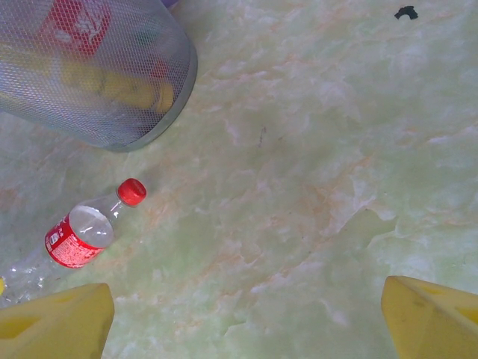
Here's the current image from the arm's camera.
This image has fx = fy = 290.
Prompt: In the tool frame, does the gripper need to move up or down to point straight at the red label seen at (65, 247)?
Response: Down.

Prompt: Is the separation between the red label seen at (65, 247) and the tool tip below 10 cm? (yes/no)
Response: No.

